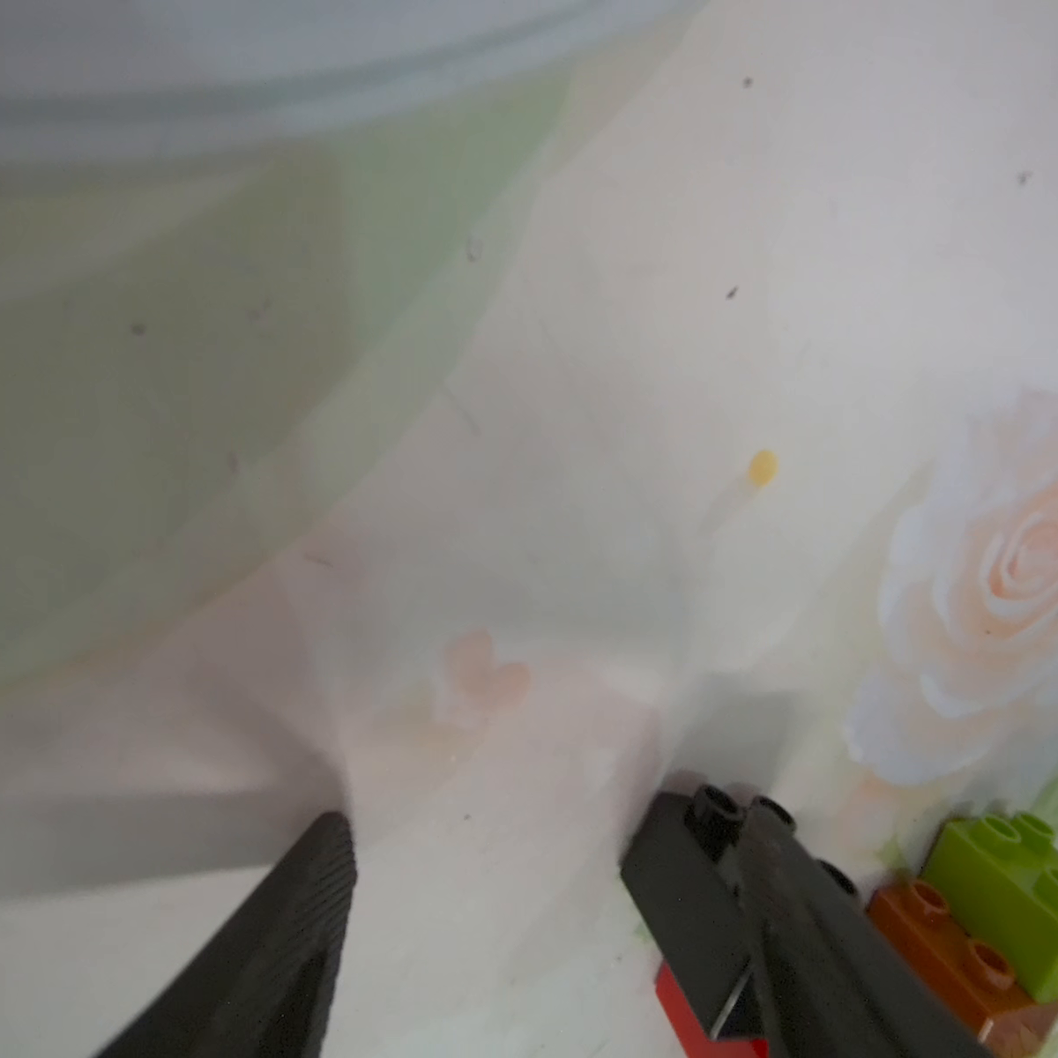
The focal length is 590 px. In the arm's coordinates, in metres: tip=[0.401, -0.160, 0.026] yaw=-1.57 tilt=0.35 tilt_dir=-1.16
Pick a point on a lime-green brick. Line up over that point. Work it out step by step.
Lime-green brick: at (1048, 909)
Where the gripper would land: (522, 771)
Gap right in the picture ≈ 0.121 m
Gap up in the picture ≈ -0.051 m
Picture right, in the arm's axes = (cos(yaw), sin(yaw)) = (cos(-1.57), sin(-1.57)) = (0.001, -1.000)
Picture up, in the arm's axes = (-sin(yaw), cos(yaw)) = (1.000, 0.001)
Move = gap right × picture right + gap up × picture up = 0.121 × (0.001, -1.000) + (-0.051) × (1.000, 0.001) = (-0.051, -0.121) m
New position = tip + move = (0.401, -0.160) + (-0.051, -0.121) = (0.350, -0.281) m
Length of the move = √((-0.051)² + (-0.121)²) = 0.131 m
Lined up already (within 0.02 m)? 0.131 ≥ 0.02, so no
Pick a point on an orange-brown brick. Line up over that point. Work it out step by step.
Orange-brown brick: at (960, 967)
Where the gripper would land: (522, 771)
Gap right in the picture ≈ 0.103 m
Gap up in the picture ≈ -0.067 m
Picture right, in the arm's axes = (cos(yaw), sin(yaw)) = (cos(-1.57), sin(-1.57)) = (0.001, -1.000)
Picture up, in the arm's axes = (-sin(yaw), cos(yaw)) = (1.000, 0.001)
Move = gap right × picture right + gap up × picture up = 0.103 × (0.001, -1.000) + (-0.067) × (1.000, 0.001) = (-0.067, -0.103) m
New position = tip + move = (0.401, -0.160) + (-0.067, -0.103) = (0.334, -0.263) m
Length of the move = √((-0.067)² + (-0.103)²) = 0.123 m
Lined up already (within 0.02 m)? 0.123 ≥ 0.02, so no
